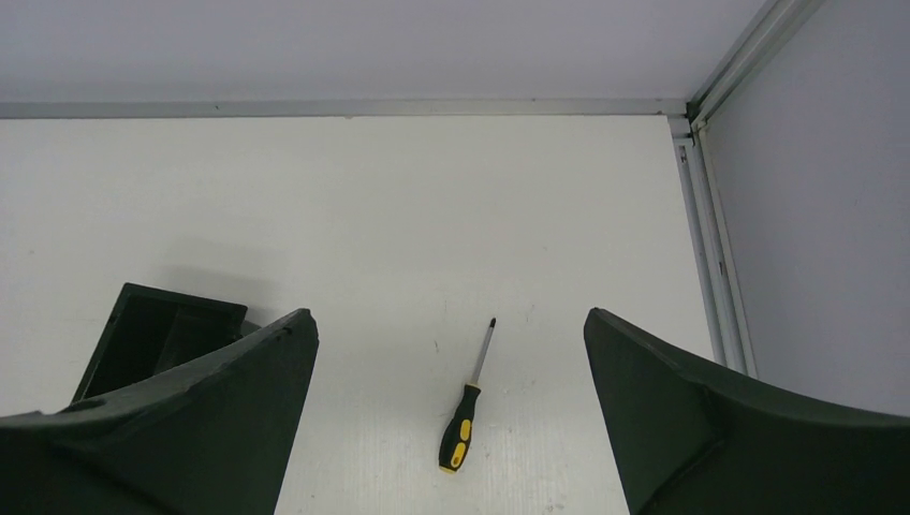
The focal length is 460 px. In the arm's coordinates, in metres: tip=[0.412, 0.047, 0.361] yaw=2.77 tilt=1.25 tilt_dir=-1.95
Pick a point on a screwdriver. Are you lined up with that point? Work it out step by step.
Screwdriver: pixel (456, 437)
Where the gripper would land if lowered vertically: (452, 400)
Gap right in the image: about 0.003 m
Gap up in the image: about -0.035 m
Image right, in the arm's axes = (cos(yaw), sin(yaw)) = (cos(2.77), sin(2.77)) = (-0.932, 0.363)
Image up, in the arm's axes = (-sin(yaw), cos(yaw)) = (-0.363, -0.932)
Move = gap right * image right + gap up * image up = 0.003 * (-0.932, 0.363) + (-0.035) * (-0.363, -0.932) = (0.010, 0.034) m
Goal = tip + move = (0.412, 0.047) + (0.010, 0.034) = (0.422, 0.081) m
Length of the move = sqrt(0.010^2 + 0.034^2) = 0.035 m
Lined up (within 0.02 m)? 0.035 >= 0.02, so no
